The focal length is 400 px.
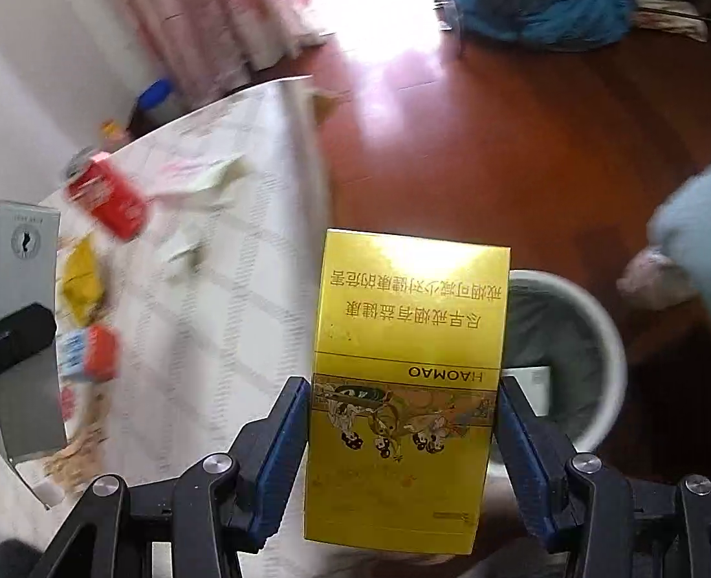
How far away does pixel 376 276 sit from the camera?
0.12 meters

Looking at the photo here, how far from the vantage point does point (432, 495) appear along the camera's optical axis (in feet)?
0.34

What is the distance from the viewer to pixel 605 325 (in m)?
0.41

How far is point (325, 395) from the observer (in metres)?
0.11

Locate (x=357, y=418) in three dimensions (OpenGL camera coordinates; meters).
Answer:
(0.000, -0.037, -0.111)

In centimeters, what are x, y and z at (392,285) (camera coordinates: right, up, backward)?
(1.1, 0.1, -11.4)

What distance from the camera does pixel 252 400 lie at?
0.996 ft

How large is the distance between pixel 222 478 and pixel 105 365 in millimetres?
352

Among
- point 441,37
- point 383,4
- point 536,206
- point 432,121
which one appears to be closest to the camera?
point 536,206

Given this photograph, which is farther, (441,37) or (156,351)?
(441,37)

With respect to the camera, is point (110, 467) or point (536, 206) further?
point (536, 206)

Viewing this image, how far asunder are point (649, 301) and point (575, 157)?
0.55 m

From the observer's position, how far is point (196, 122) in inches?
19.16

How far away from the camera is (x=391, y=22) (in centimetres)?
124.3

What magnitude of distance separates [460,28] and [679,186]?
764 mm

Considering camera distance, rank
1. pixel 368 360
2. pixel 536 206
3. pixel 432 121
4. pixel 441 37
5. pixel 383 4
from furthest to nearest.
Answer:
pixel 383 4, pixel 441 37, pixel 432 121, pixel 536 206, pixel 368 360

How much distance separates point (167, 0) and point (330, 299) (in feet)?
4.05

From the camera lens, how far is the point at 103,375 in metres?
0.34

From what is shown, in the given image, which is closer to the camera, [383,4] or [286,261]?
[286,261]

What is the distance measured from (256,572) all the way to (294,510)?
0.216ft

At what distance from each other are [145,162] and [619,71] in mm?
1277

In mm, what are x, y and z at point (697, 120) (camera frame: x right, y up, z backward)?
(980, 498, -763)

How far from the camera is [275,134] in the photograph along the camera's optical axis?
0.44 m
